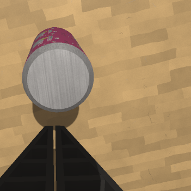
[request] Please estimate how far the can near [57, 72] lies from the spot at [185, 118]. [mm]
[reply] 234 mm
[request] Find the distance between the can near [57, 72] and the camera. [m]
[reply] 0.205 m
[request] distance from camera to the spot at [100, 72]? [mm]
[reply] 350 mm
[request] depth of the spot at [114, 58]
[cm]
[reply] 34.7 cm
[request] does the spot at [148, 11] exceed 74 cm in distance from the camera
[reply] no
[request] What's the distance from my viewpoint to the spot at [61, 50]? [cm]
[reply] 20.1 cm
